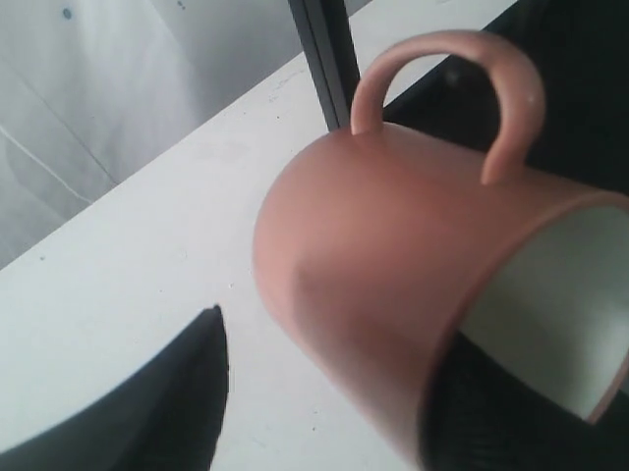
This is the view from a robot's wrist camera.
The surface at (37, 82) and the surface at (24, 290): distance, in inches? 9.1in
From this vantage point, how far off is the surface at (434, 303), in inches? 3.8in
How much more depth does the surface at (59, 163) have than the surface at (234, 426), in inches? 9.7in
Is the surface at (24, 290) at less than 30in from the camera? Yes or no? Yes
